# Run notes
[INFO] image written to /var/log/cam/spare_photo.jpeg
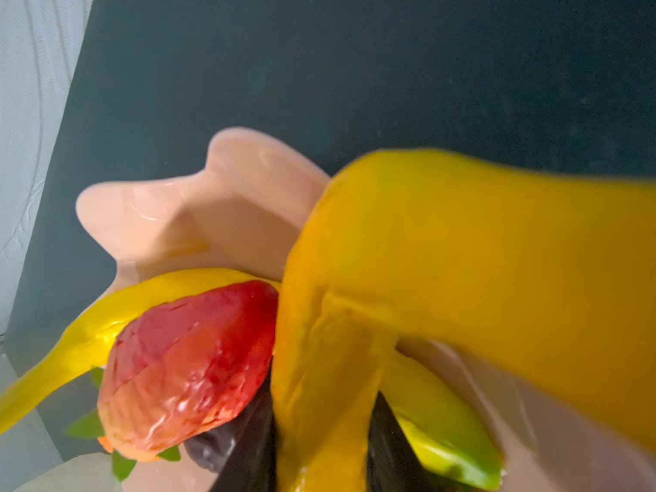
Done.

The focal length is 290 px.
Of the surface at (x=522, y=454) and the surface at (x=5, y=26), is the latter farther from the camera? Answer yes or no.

Yes.

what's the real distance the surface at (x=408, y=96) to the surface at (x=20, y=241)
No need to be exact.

49 centimeters.

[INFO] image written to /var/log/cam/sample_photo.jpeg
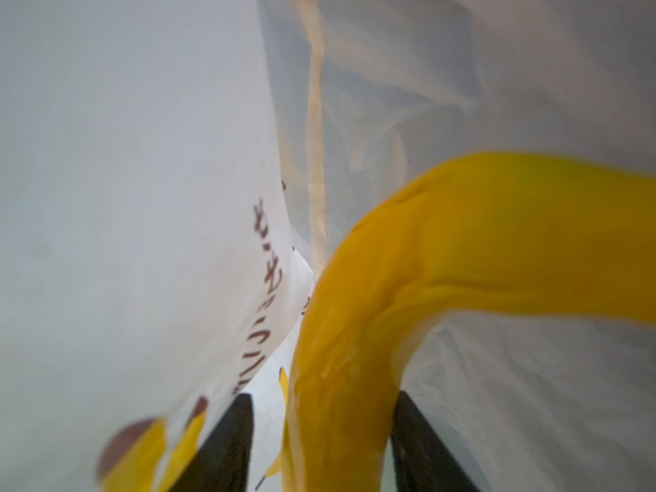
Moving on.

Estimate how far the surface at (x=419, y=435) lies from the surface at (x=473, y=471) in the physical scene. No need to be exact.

12 centimeters.

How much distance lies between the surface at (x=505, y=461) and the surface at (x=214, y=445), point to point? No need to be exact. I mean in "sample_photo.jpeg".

14 centimeters.

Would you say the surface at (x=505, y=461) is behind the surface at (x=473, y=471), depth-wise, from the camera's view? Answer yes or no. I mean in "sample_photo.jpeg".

No.

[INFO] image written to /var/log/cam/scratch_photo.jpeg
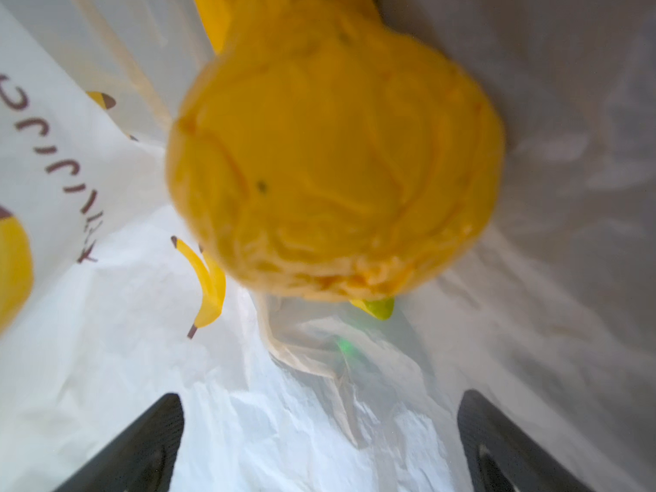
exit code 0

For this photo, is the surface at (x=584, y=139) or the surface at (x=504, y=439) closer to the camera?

The surface at (x=584, y=139).

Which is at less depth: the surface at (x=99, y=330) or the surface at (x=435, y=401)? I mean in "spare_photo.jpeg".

The surface at (x=435, y=401).

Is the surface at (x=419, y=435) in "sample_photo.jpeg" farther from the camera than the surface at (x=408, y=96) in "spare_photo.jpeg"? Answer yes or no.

No.

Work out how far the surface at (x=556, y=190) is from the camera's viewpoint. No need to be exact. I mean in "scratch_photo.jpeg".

6 centimeters.

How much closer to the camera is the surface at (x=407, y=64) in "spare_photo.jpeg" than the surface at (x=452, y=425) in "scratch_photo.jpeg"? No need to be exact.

4 centimeters.

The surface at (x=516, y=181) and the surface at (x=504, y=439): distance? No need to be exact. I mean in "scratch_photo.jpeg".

6 centimeters.

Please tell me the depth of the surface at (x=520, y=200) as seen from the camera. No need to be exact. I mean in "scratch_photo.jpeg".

6 centimeters.

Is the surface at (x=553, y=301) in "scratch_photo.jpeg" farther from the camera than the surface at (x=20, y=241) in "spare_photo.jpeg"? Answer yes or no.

No.

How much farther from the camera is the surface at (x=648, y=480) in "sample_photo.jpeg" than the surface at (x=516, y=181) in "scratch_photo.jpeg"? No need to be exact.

3 centimeters.

